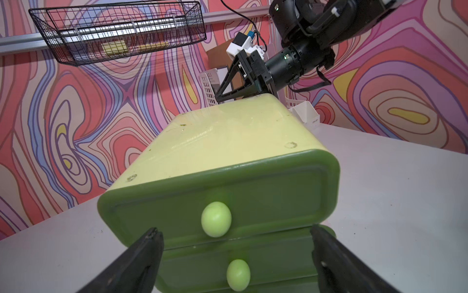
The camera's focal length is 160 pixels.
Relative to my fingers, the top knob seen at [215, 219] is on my left.
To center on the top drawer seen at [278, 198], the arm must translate right.
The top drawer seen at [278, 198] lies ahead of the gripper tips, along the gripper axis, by 3 centimetres.
